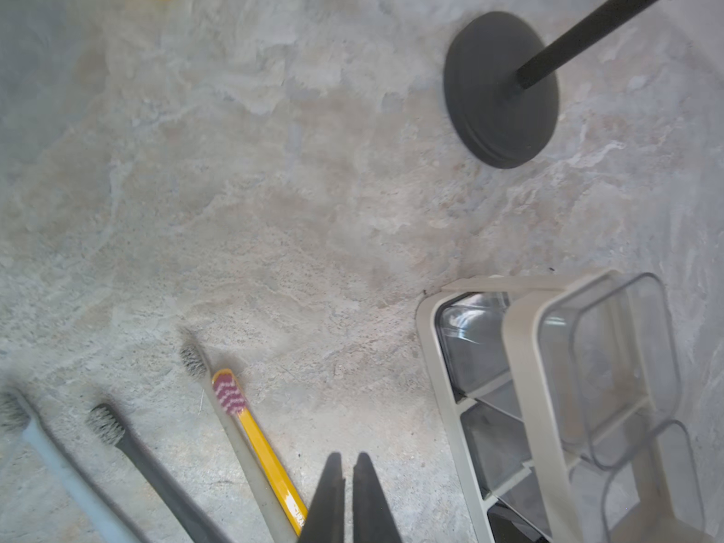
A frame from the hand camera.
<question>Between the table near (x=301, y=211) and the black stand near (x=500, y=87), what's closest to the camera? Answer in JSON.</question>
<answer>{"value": "table"}</answer>
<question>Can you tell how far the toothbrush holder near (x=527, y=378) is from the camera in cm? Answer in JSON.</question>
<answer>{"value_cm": 15.1}</answer>
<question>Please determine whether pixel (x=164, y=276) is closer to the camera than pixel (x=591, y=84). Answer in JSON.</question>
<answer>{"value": true}</answer>
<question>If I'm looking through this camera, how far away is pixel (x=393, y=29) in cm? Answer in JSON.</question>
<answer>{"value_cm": 23.5}</answer>
